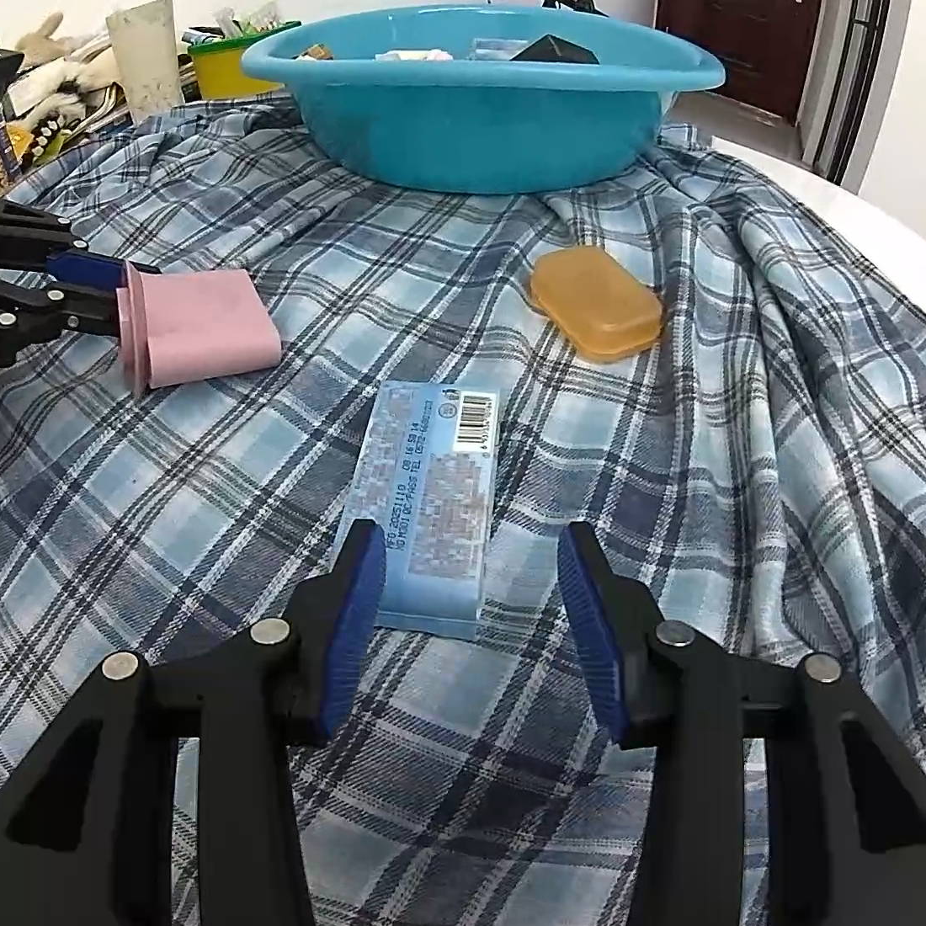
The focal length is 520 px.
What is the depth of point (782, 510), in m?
0.138
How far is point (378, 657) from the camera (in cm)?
13.2
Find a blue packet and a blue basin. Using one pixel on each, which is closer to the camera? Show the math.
Blue packet: pixel (435, 486), depth ~ 14.6 cm
Blue basin: pixel (469, 125), depth ~ 24.2 cm
Compare the depths: 14.6 < 24.2
Closer: blue packet
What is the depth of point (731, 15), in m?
2.567
